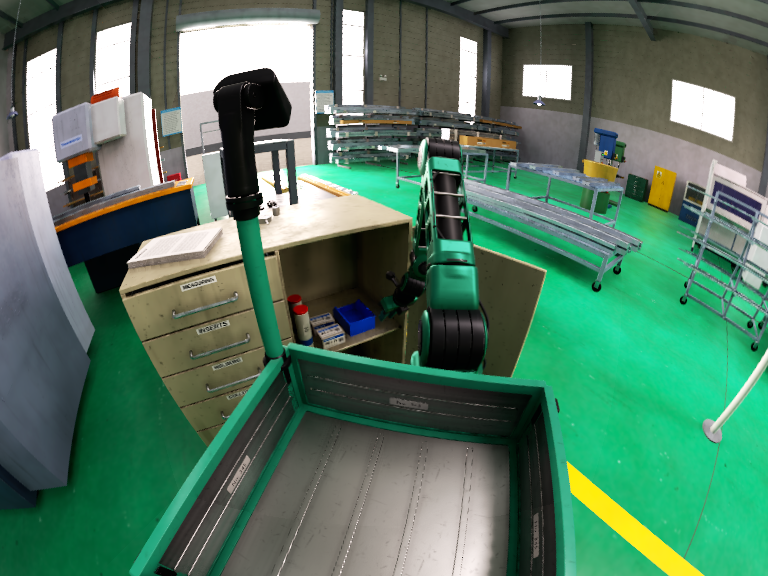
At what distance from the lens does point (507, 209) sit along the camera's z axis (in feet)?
11.14

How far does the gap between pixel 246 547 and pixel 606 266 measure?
343.1 centimetres

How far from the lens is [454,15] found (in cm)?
921.7

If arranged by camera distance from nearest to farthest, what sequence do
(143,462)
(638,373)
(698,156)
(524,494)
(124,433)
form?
1. (524,494)
2. (143,462)
3. (124,433)
4. (638,373)
5. (698,156)

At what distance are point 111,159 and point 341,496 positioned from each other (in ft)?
13.38

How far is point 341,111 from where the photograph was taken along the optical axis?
26.370ft

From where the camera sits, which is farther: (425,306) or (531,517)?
(425,306)

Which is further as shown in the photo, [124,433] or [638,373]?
[638,373]

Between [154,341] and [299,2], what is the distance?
1183.4cm

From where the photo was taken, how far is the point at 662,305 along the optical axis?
7.762ft

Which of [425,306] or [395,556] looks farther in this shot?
[425,306]

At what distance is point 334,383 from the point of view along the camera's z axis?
1.708 ft

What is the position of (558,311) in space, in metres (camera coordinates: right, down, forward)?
(1.515, 0.204, 2.328)

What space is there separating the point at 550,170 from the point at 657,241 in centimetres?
299.7

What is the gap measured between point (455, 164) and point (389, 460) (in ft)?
2.13

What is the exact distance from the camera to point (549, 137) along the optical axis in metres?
11.75

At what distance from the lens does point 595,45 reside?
771.4cm

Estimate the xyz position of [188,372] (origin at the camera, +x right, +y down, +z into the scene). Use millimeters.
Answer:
(-646, 279, 831)

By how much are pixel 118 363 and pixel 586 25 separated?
17.00m

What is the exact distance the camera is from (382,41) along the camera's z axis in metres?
8.98

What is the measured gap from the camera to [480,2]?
8310 mm

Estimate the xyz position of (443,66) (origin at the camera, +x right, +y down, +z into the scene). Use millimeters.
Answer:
(2633, -9803, 10747)

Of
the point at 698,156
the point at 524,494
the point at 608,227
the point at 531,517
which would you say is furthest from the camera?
the point at 698,156
